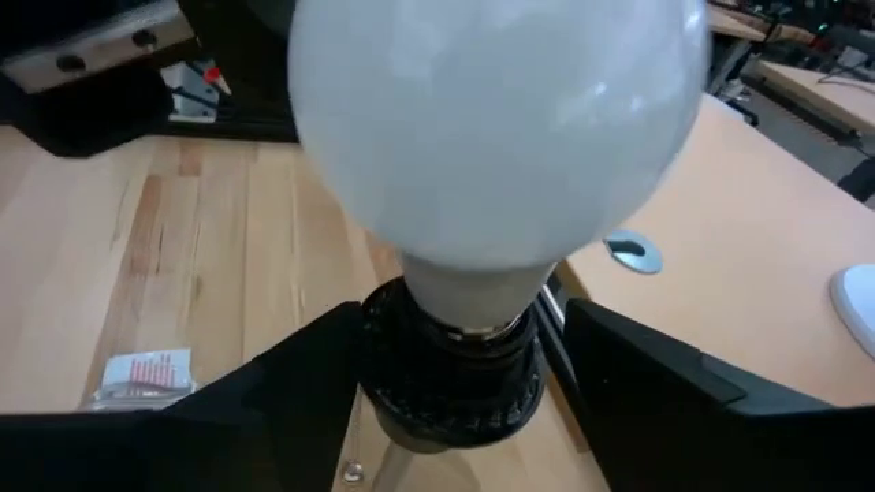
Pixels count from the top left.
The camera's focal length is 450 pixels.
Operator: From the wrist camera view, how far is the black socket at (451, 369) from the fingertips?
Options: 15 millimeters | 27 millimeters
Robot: 15 millimeters
